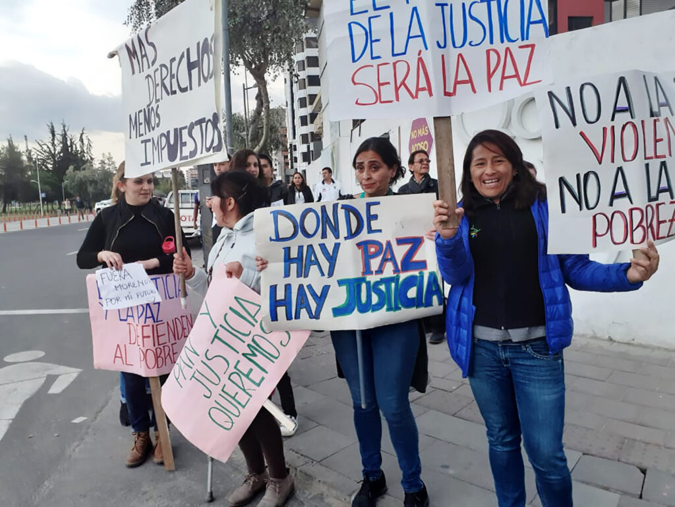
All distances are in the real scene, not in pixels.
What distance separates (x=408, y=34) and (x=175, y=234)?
7.06ft

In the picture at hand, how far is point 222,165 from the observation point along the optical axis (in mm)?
5293

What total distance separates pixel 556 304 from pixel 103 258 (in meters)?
2.69

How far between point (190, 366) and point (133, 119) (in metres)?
1.62

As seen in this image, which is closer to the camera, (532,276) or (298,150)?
(532,276)

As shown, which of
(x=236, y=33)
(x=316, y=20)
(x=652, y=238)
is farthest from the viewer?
(x=316, y=20)

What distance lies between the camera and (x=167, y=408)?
2.85 metres

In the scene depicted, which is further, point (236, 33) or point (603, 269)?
point (236, 33)

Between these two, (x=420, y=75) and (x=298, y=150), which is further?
(x=298, y=150)

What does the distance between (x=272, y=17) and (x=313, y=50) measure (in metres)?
38.2

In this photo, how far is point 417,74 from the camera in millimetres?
2189

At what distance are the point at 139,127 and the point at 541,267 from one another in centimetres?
250

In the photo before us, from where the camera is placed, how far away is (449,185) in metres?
2.04

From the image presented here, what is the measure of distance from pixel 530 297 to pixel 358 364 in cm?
91

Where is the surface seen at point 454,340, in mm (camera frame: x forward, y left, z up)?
(2303, -516, -386)

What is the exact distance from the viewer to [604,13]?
569 centimetres

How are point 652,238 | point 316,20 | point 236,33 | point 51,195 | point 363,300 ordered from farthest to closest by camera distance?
point 51,195 → point 316,20 → point 236,33 → point 363,300 → point 652,238

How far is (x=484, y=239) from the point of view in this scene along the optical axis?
85.7 inches

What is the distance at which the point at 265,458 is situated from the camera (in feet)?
9.86

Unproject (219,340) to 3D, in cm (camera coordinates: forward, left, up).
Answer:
(272, 61, -45)

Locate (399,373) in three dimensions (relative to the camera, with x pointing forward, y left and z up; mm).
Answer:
(2490, -297, -571)

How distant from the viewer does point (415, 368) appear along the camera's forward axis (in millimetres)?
2740

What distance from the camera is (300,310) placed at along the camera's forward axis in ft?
8.48
